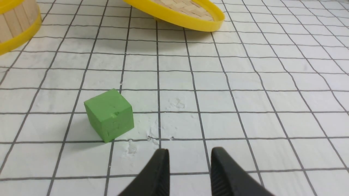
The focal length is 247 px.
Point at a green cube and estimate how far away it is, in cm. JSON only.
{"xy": [109, 114], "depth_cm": 23.4}
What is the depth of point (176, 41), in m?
0.404
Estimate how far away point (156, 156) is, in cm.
10.5
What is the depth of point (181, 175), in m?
0.231
